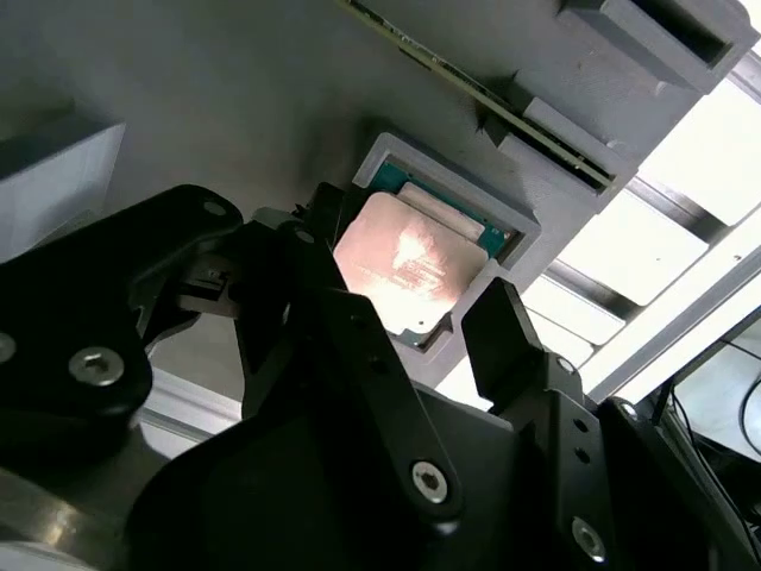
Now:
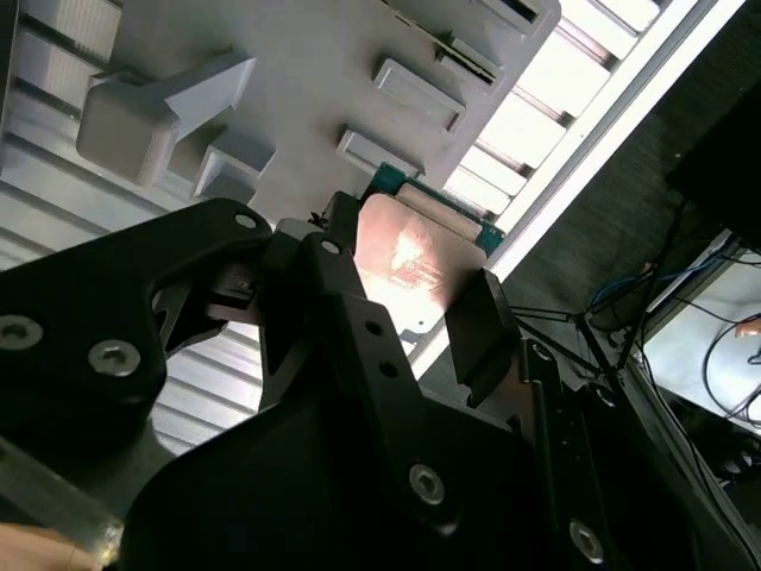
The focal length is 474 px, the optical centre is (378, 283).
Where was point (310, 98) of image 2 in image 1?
[240, 194]
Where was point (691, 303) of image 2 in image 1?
[730, 343]
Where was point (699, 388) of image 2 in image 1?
[734, 431]
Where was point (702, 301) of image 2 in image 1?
[743, 341]
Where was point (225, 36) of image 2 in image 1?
[65, 82]
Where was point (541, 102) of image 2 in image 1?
[665, 202]
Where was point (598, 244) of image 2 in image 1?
hidden
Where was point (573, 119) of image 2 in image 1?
[719, 230]
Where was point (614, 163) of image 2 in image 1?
hidden
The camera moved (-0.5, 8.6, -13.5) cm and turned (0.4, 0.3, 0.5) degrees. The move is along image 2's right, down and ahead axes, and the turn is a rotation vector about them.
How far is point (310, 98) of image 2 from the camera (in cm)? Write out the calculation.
Same point in image 1: (240, 194)
Lens distortion: small
Corrected for the turn = (240, 194) rotated by (-0.4, -0.3, -0.5) degrees = (237, 199)
Shift in y = 199 - 98 = 101 px
Pixels from centre = 199 - 283 = -84 px
Depth = (focal length * move down - pixels from centre * move ahead) / shift = (474 * 8.6 - (-84) * (-13.5)) / 101 = (4076.4 - 1134) / 101 = 2942.4 / 101 = 29.1 cm
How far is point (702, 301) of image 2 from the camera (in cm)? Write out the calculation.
Same point in image 1: (743, 341)
Lens distortion: small
Corrected for the turn = (743, 341) rotated by (-0.4, -0.3, -0.5) degrees = (740, 341)
Shift in y = 341 - 301 = 40 px
Pixels from centre = 341 - 283 = 58 px
Depth = (focal length * move down - pixels from centre * move ahead) / shift = (474 * 8.6 - 58 * (-13.5)) / 40 = (4076.4 - (-783)) / 40 = 4859.4 / 40 = 121.5 cm
